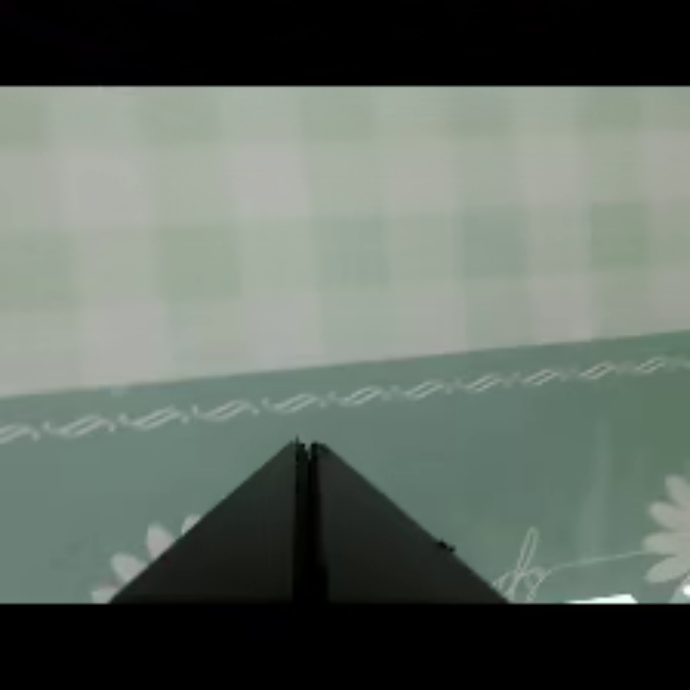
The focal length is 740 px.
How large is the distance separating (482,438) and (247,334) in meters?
0.140

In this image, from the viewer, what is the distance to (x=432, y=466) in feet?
1.304

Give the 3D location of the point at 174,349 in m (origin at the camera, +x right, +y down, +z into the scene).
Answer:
(-0.072, -0.004, 0.362)

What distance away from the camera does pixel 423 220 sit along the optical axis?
0.390m

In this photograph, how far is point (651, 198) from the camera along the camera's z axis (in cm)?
42.2

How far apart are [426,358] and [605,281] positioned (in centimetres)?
11.5

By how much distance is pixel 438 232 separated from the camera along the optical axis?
0.392m

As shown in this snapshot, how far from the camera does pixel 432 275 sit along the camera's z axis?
0.392m

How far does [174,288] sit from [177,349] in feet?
0.099

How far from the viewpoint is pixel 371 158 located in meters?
0.382

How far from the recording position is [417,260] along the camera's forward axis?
390 millimetres

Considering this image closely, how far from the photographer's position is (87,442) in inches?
13.98

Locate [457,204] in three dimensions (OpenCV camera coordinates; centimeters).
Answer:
(7.2, -8.1, 39.4)

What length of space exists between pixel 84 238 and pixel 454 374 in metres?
0.200

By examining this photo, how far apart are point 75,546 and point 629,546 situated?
30.7cm

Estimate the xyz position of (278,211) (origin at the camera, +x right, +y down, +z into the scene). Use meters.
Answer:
(-0.022, -0.073, 0.372)

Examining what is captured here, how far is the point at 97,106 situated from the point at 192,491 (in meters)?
0.191

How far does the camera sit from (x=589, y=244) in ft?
1.357
